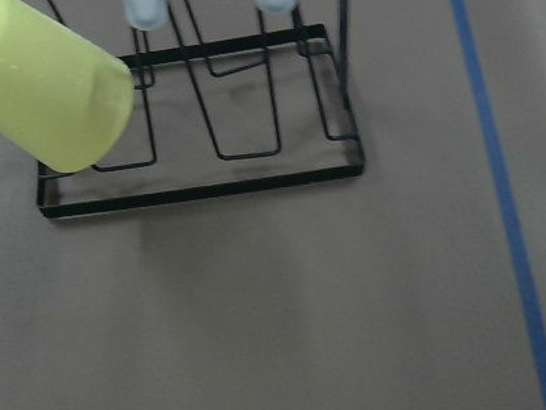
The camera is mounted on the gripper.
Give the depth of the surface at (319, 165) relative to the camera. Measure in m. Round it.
0.43 meters

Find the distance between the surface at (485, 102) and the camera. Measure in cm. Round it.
45 centimeters

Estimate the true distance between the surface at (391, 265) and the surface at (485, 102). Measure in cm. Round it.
15 centimeters

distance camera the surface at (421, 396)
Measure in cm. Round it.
35 centimeters

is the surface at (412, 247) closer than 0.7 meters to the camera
yes

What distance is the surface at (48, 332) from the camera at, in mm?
377 millimeters

